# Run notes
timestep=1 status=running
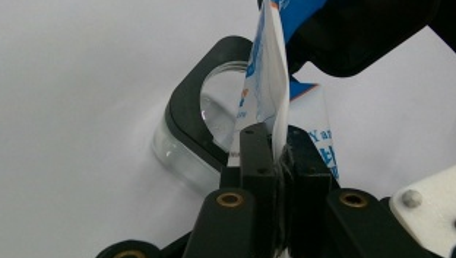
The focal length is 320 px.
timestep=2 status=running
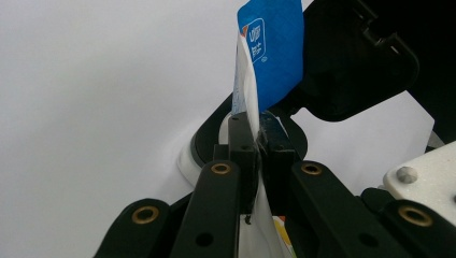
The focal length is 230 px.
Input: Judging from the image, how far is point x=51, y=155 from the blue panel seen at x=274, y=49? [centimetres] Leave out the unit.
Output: 19.2
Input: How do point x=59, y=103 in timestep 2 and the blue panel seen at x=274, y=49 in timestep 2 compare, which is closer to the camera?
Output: blue panel seen at x=274, y=49 in timestep 2
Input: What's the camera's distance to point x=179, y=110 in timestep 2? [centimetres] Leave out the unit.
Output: 24.0
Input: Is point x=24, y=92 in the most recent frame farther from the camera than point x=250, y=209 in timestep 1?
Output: Yes.
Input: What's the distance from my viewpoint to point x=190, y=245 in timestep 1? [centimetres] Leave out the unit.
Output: 5.9
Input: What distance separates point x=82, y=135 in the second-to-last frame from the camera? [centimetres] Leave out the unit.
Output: 22.1
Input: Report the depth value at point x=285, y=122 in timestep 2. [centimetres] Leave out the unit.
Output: 18.0
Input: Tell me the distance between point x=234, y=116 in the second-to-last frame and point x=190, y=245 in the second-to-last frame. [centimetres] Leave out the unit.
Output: 21.0
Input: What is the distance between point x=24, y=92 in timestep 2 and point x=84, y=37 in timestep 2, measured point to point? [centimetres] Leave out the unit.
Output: 7.3
